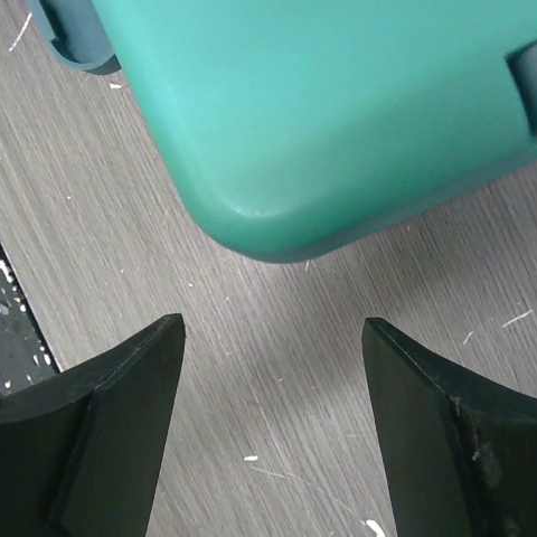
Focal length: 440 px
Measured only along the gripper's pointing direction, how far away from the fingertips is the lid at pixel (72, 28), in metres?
0.076 m
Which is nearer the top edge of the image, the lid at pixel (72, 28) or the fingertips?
the lid at pixel (72, 28)
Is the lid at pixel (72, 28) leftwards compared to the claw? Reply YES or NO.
YES
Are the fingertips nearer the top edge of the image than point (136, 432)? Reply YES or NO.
YES
